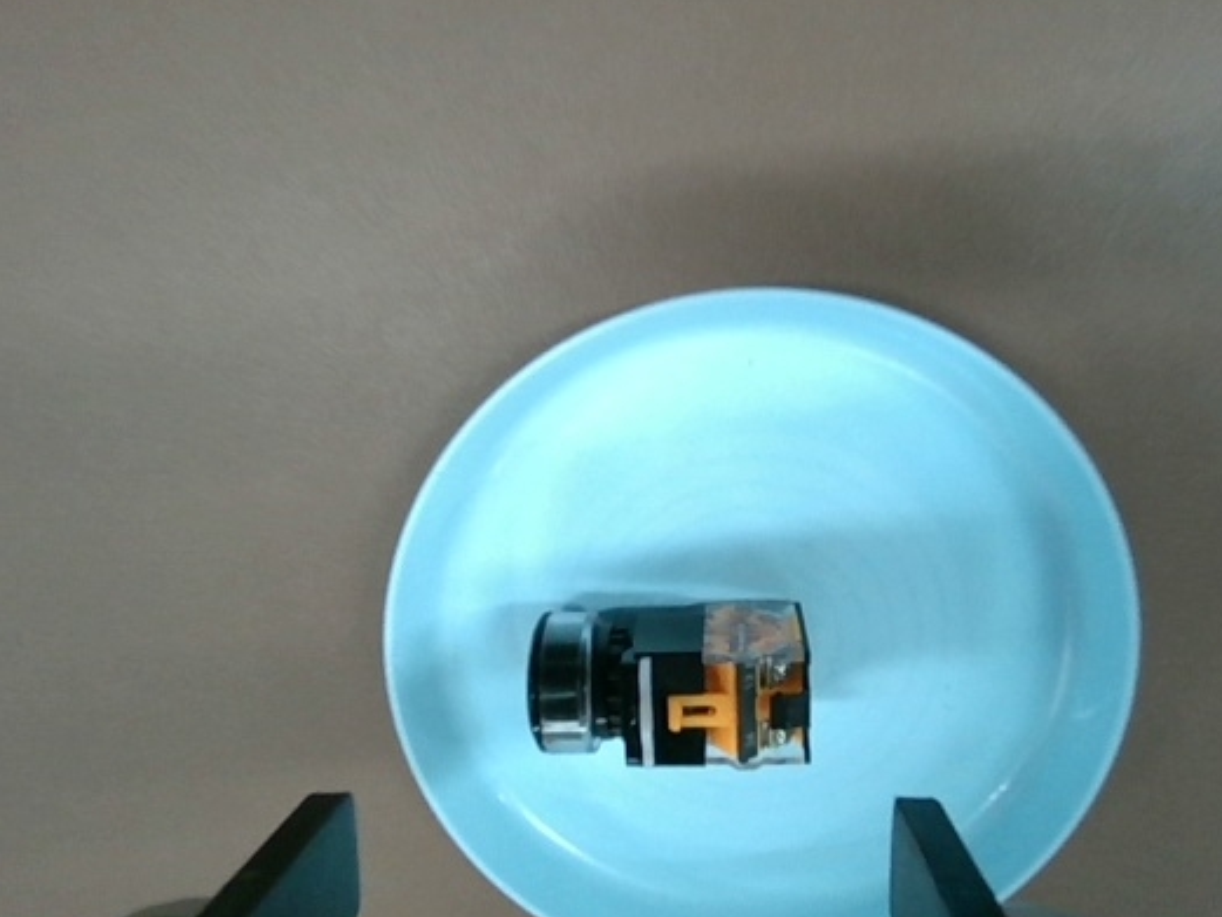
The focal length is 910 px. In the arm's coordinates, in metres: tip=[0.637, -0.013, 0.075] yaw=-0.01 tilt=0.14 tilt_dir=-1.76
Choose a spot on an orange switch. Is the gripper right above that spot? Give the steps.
Orange switch: pixel (679, 685)
Where the gripper would land: (640, 730)
Gap right in the picture: about 0.009 m
Gap up in the picture: about 0.010 m
Picture right, in the arm's axes = (cos(yaw), sin(yaw)) = (cos(-0.01), sin(-0.01)) = (1.000, -0.010)
Picture up, in the arm's axes = (-sin(yaw), cos(yaw)) = (0.010, 1.000)
Move = gap right * picture right + gap up * picture up = 0.009 * (1.000, -0.010) + 0.010 * (0.010, 1.000) = (0.009, 0.010) m
New position = tip + move = (0.637, -0.013) + (0.009, 0.010) = (0.646, -0.003) m
Distance to move = sqrt(0.009^2 + 0.010^2) = 0.013 m
Lined up (within 0.02 m)? 0.013 < 0.02, so yes
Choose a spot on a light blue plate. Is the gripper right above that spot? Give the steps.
Light blue plate: pixel (768, 446)
Where the gripper would land: (640, 730)
Gap right in the picture: about 0.031 m
Gap up in the picture: about 0.061 m
Picture right, in the arm's axes = (cos(yaw), sin(yaw)) = (cos(-0.01), sin(-0.01)) = (1.000, -0.010)
Picture up, in the arm's axes = (-sin(yaw), cos(yaw)) = (0.010, 1.000)
Move = gap right * picture right + gap up * picture up = 0.031 * (1.000, -0.010) + 0.061 * (0.010, 1.000) = (0.032, 0.061) m
New position = tip + move = (0.637, -0.013) + (0.032, 0.061) = (0.669, 0.048) m
Distance to move = sqrt(0.032^2 + 0.061^2) = 0.069 m
Lined up (within 0.02 m)? 0.069 >= 0.02, so no
